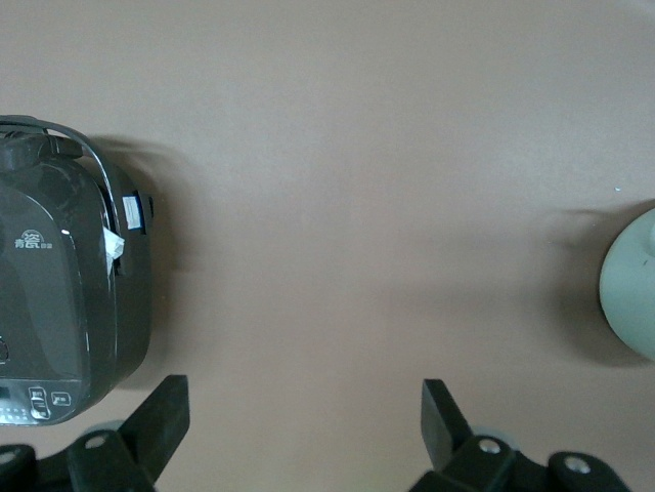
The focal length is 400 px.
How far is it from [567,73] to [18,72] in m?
0.829

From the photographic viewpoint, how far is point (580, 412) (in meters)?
0.645

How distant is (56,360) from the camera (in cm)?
47.9

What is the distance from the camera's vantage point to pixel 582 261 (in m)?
0.610

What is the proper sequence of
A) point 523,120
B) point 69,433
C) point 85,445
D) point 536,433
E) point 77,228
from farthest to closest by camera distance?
point 69,433
point 536,433
point 523,120
point 77,228
point 85,445

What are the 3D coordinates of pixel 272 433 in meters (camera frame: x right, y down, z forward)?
(-0.100, 0.314, 0.680)

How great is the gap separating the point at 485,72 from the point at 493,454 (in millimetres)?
600

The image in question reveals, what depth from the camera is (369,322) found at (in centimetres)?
64.2

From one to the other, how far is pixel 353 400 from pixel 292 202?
34.3 centimetres

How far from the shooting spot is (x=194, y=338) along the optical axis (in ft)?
2.168

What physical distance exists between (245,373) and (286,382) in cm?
7.1

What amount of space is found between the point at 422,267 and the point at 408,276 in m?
0.025

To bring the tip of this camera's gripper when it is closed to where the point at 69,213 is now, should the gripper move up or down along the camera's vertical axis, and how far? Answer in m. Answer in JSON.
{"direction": "up", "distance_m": 0.105}

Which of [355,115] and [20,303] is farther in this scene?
[355,115]

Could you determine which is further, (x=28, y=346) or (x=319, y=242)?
(x=319, y=242)

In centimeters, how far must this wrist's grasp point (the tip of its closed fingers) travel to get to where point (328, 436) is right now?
57.2

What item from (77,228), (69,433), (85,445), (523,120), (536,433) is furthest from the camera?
(69,433)

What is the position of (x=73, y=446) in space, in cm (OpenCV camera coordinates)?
(-6.7, 5.1, 10.2)

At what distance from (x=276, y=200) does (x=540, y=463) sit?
59.0cm

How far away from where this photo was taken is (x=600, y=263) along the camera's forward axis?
609 mm

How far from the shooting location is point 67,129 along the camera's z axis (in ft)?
1.610

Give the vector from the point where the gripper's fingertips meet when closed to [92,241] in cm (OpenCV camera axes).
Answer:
(-27.6, -7.3, 31.0)

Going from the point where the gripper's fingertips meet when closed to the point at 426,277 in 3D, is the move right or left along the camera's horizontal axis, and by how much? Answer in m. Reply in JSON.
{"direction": "right", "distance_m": 0.161}

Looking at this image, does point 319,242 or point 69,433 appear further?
point 69,433

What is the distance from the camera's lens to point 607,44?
1.855 feet

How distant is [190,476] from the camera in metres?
0.701

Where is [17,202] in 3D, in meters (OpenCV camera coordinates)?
(-0.352, -0.054, 0.443)
